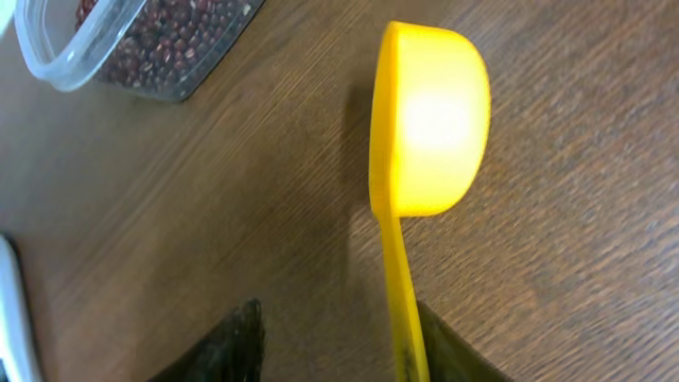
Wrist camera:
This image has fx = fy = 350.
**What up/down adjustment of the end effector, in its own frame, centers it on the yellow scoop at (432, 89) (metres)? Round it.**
0.06 up

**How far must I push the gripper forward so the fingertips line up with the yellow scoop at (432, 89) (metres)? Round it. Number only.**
0.04

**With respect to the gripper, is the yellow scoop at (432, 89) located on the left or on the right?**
right

